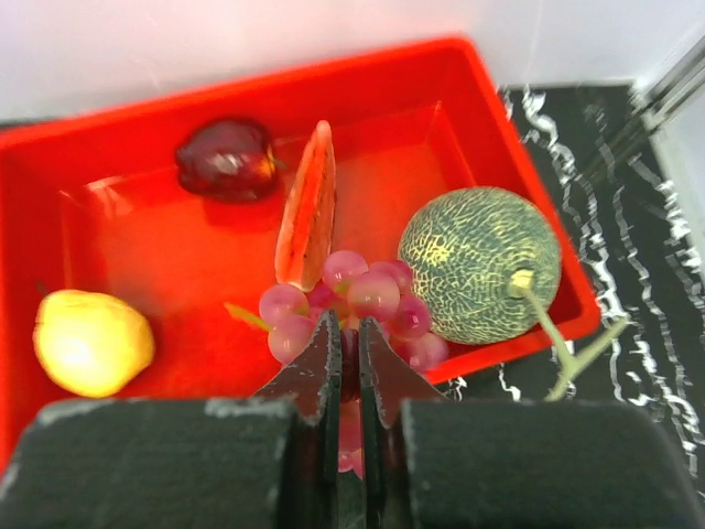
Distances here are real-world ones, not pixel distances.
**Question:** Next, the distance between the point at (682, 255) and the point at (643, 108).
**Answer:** about 17.6 cm

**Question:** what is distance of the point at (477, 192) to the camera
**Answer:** about 31.0 cm

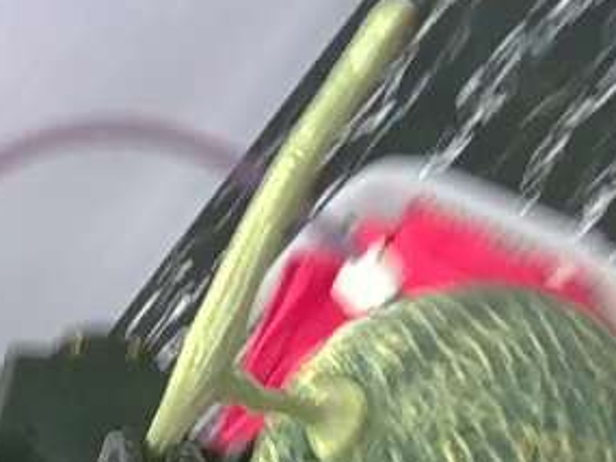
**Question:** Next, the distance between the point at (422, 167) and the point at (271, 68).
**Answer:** about 29.8 cm

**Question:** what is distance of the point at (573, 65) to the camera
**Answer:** about 78.0 cm

